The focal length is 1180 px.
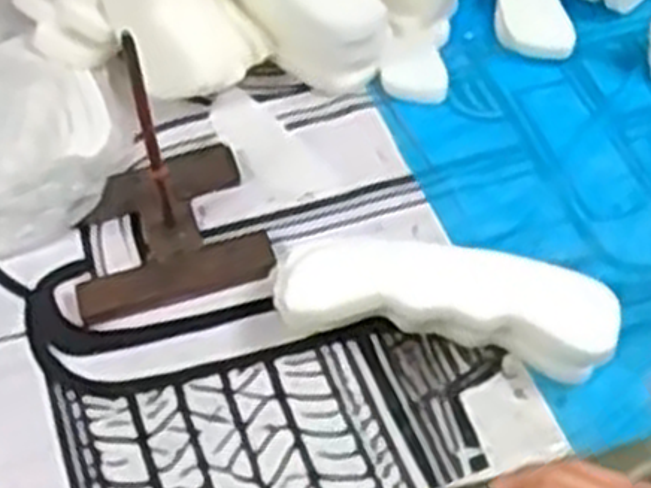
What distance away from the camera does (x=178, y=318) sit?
1028 millimetres

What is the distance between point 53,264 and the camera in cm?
108.4

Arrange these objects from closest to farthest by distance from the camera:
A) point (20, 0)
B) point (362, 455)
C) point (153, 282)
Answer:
point (362, 455) → point (153, 282) → point (20, 0)

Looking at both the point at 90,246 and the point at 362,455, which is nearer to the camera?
the point at 362,455

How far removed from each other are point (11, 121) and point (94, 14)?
0.137 meters

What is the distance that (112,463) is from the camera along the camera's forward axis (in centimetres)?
94.0

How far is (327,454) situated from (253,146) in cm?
33.4

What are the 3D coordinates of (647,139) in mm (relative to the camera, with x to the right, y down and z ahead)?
(312, -101, 1127)

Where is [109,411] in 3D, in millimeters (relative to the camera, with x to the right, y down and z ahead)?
(-174, 135, 967)

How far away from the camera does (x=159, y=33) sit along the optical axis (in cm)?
114.0

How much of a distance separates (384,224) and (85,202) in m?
0.268

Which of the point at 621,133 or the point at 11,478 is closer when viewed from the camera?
the point at 11,478

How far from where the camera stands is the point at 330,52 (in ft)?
3.816

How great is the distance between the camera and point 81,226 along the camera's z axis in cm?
107.2

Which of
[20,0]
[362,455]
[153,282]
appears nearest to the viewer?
[362,455]

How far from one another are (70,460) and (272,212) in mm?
288

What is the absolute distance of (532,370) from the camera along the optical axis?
973 millimetres

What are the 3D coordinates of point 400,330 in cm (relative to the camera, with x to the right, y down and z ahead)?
(6.3, 7.2, 98.2)

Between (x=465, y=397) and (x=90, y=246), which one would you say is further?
(x=90, y=246)

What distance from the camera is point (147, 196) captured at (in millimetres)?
1088

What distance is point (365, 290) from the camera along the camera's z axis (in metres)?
0.929

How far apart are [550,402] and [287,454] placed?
21.7 cm

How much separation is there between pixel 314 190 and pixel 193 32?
199mm
